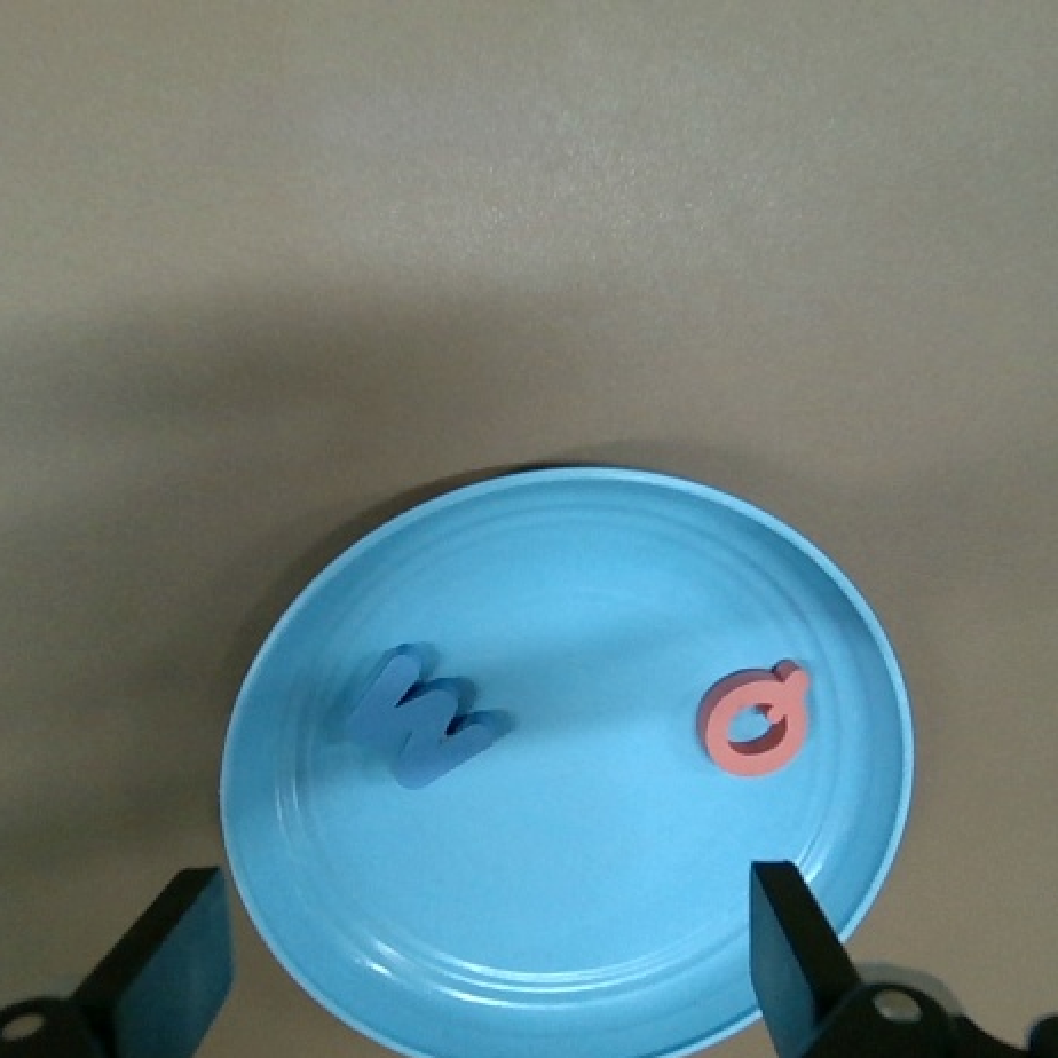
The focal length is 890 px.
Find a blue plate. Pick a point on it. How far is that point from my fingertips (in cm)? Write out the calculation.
Where the fingertips would meet: pixel (491, 875), depth ≈ 16.4 cm
Blue plate: pixel (523, 917), depth ≈ 28.5 cm
Forward = object depth - fingertip depth = 28.5 - 16.4 = 12.1 cm
Right of the fingertips ≈ 0.2 cm
Down from the fingertips ≈ 5.8 cm
Straight-line distance = √(forward² + right² + down²) = √(12.1² + 0.2² + 5.8²) = 13.4 cm
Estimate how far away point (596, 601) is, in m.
0.26
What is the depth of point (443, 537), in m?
0.24
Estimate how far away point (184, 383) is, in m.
0.23
